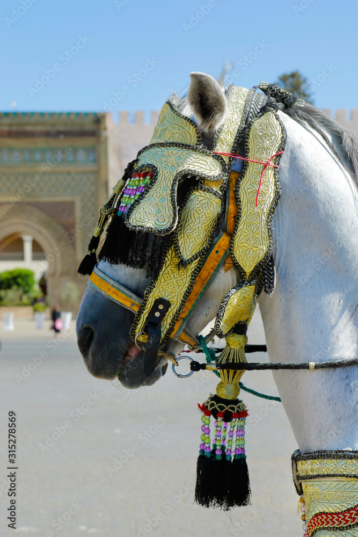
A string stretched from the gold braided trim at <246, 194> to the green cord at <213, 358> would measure 34 cm.
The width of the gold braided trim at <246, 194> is 7 cm.
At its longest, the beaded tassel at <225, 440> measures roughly 34 cm.
